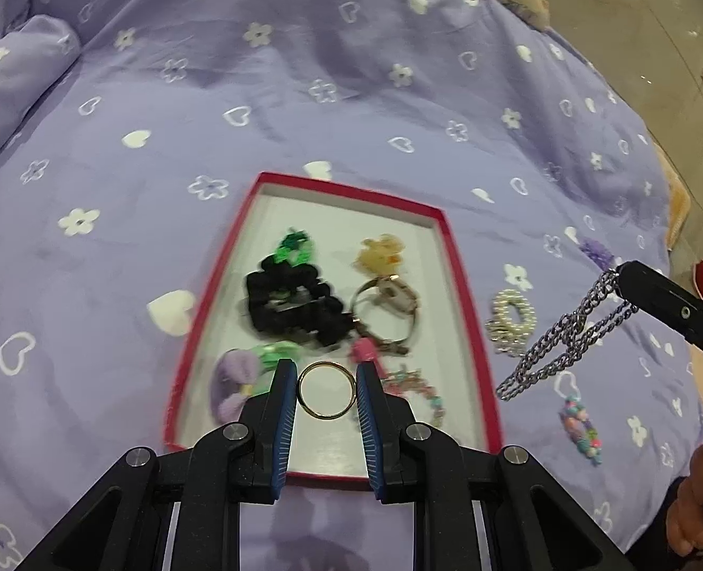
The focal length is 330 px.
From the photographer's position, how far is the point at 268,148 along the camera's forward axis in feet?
1.25

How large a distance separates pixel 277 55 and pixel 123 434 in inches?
19.96

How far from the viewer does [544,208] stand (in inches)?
20.58

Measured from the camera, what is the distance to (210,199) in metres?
0.30

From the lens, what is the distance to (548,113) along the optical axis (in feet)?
1.67

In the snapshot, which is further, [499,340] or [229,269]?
[499,340]

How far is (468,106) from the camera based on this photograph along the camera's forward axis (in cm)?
51.3

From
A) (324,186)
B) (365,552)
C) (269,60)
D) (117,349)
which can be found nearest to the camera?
(365,552)

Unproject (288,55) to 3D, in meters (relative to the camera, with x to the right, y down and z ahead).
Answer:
(-0.089, -0.352, 0.401)

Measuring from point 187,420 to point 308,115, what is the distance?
1.357ft

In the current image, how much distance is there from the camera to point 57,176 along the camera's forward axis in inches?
9.61

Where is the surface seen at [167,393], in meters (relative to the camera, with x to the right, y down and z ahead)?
(-0.117, 0.070, 0.178)

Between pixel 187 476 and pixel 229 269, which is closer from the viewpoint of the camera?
pixel 187 476

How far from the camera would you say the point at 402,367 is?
24.5 cm

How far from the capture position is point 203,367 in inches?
7.85

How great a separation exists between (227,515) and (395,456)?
0.04 metres

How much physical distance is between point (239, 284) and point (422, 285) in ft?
0.56

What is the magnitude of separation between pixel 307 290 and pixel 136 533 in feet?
0.70

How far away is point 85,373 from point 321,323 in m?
0.17

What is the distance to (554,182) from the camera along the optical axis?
574 mm

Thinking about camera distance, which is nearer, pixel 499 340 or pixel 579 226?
pixel 499 340

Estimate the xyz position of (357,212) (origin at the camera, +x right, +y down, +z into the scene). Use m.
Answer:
(0.007, -0.082, 0.362)

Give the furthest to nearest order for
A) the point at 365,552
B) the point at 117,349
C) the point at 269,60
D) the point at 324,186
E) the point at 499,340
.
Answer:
the point at 269,60 → the point at 324,186 → the point at 499,340 → the point at 117,349 → the point at 365,552
